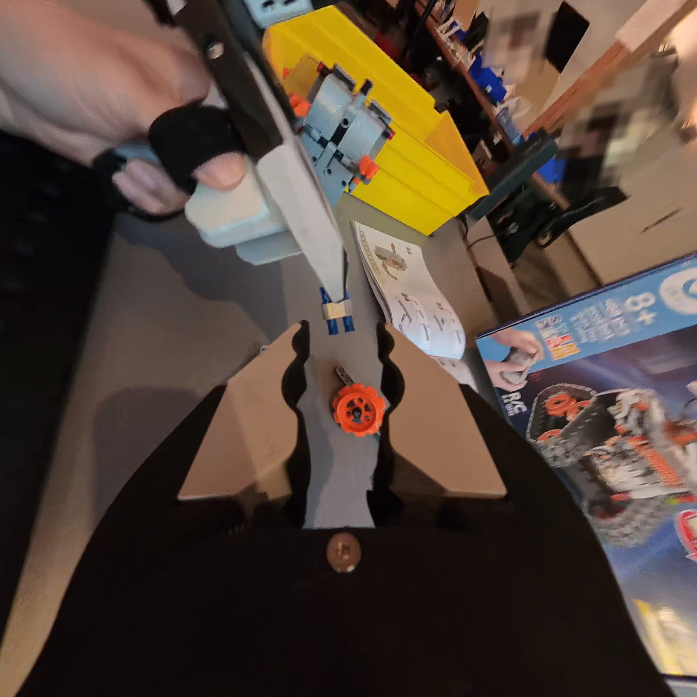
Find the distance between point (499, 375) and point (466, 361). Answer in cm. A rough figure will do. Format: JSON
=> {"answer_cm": 5}
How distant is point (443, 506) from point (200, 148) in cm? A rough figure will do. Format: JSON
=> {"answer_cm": 15}
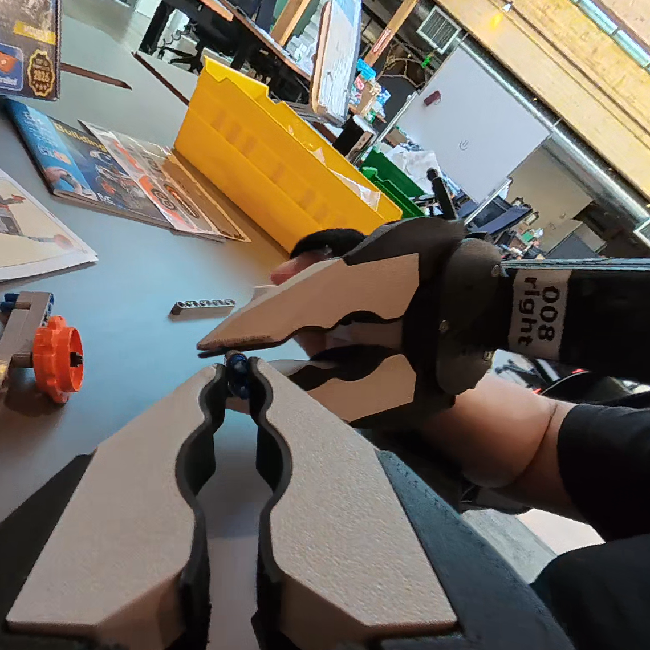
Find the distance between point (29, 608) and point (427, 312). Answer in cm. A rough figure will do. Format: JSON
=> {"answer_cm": 19}
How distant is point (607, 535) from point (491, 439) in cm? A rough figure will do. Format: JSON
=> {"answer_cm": 11}
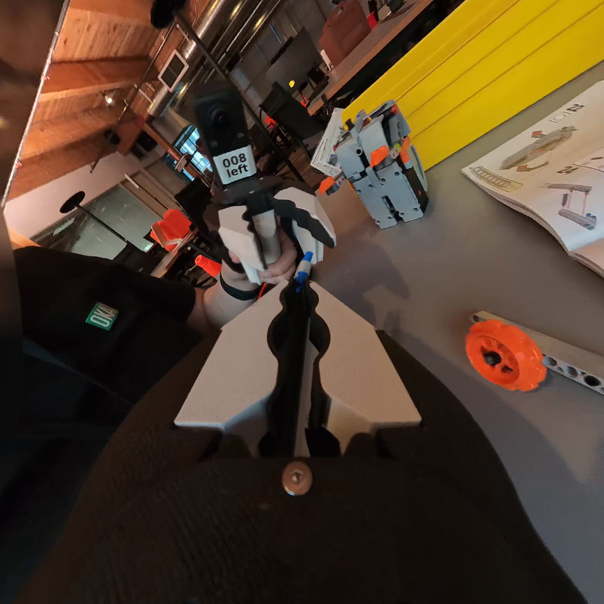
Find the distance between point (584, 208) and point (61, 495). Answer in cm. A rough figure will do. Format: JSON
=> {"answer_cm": 44}
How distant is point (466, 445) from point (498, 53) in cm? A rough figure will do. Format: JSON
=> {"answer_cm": 38}
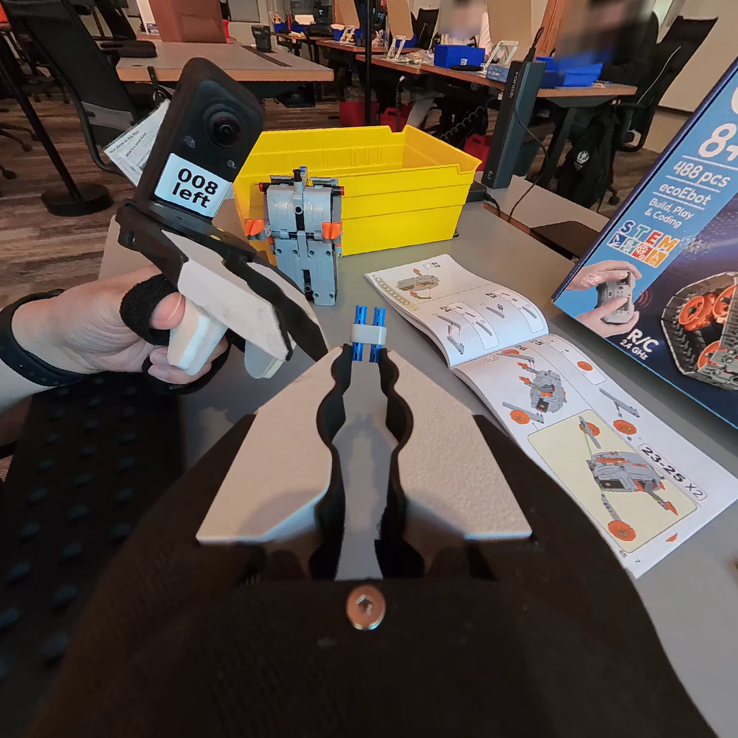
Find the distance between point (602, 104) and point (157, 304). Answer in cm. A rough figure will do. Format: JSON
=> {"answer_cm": 292}
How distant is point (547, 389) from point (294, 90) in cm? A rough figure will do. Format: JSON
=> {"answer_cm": 178}
